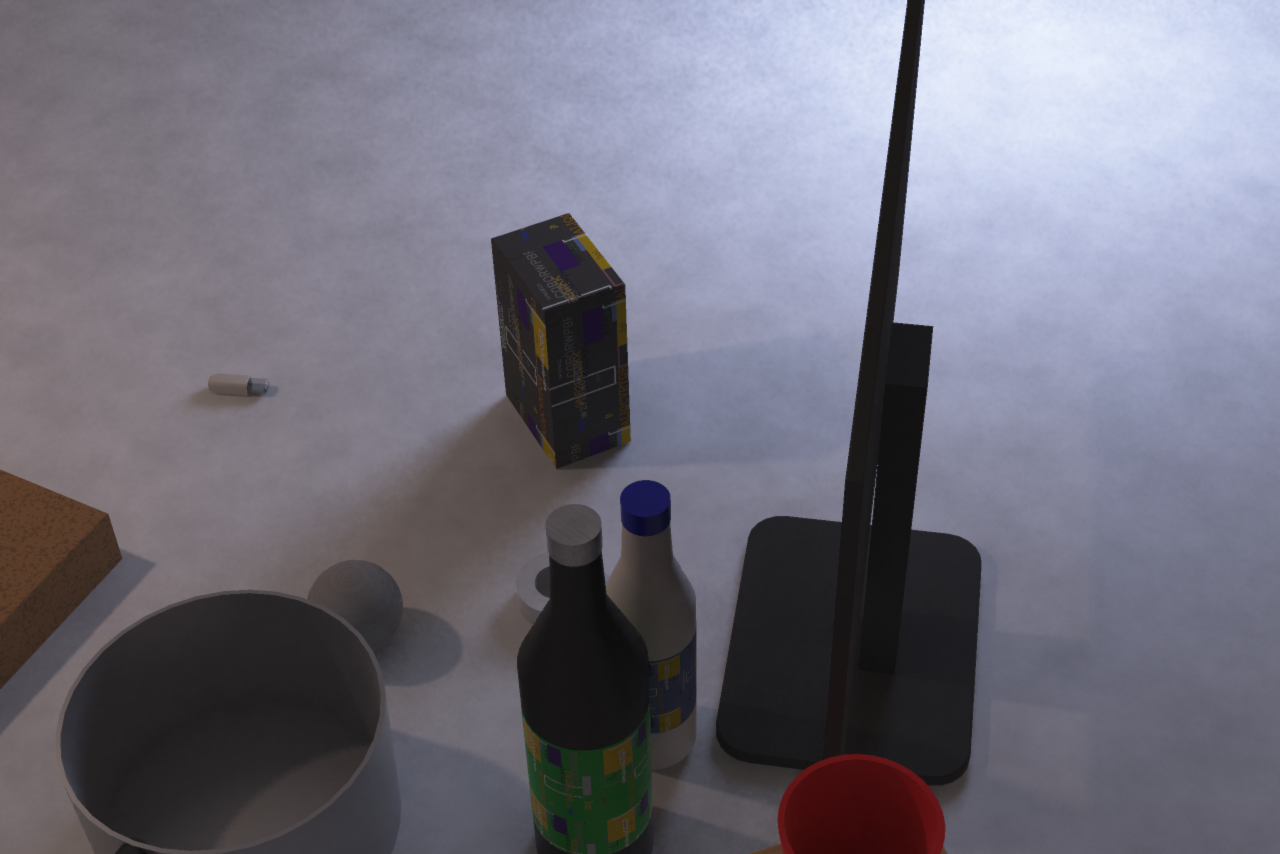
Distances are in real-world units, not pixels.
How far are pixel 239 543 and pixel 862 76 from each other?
0.782 meters

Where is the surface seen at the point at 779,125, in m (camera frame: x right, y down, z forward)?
(0.130, -0.281, 1.788)

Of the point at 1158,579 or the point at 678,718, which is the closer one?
the point at 678,718

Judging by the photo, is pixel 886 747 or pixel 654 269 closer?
pixel 886 747

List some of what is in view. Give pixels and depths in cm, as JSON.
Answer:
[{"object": "ball", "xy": [361, 599], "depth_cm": 130.7}]

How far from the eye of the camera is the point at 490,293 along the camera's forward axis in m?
1.626

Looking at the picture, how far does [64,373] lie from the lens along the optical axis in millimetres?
1566

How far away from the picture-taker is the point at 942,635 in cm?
133.9

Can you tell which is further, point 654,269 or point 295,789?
point 654,269

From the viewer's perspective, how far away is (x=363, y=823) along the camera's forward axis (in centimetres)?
117.0

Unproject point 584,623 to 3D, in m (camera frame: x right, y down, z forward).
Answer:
(-0.031, 0.108, 1.060)

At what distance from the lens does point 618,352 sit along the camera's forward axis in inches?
56.08

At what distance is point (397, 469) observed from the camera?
1.479 metres

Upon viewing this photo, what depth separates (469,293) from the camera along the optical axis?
162.6 cm

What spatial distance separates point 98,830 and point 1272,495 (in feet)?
2.861

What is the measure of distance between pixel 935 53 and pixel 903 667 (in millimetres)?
768

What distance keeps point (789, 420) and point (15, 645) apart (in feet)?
1.966

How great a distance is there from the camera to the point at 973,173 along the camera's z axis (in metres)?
1.729
